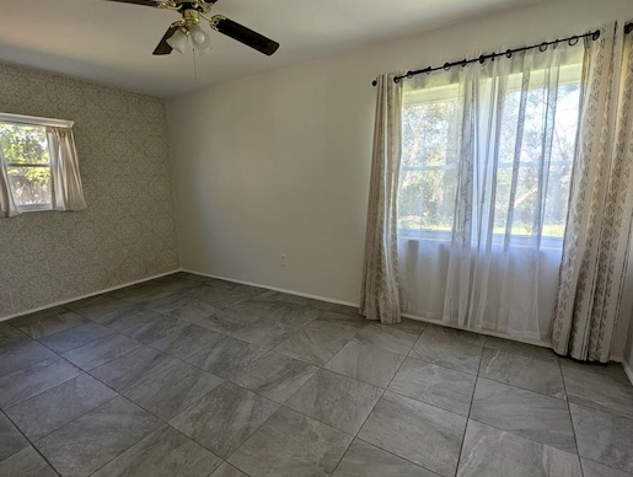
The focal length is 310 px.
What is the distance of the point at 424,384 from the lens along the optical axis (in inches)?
82.3

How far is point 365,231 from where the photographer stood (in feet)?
10.0

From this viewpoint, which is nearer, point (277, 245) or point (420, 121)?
point (420, 121)

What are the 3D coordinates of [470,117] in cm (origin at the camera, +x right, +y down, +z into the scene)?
(115, -93, 243)

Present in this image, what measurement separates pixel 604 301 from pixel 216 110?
4066 mm

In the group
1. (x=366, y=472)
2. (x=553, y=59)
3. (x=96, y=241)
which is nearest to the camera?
(x=366, y=472)

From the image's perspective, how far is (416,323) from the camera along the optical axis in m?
2.92

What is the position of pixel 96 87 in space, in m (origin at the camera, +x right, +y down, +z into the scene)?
(-2.62, -1.79, 3.40)

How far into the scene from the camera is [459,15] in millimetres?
2337

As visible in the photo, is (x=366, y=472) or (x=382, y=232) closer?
(x=366, y=472)

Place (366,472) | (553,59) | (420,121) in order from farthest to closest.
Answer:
1. (420,121)
2. (553,59)
3. (366,472)

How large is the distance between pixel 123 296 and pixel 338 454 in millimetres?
3167

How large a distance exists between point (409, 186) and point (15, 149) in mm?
3830

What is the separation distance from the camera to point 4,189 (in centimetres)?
271

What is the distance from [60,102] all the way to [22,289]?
204 cm

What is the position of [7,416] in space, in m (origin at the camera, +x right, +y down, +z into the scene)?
(-1.82, 1.04, 1.69)

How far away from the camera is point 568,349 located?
239 centimetres

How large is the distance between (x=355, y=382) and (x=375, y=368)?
9.2 inches

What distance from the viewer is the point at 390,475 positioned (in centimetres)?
145

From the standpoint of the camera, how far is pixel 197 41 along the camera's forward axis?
170 centimetres

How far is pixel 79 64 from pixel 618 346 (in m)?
5.05

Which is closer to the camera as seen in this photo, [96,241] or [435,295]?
[435,295]

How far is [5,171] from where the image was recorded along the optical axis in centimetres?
271
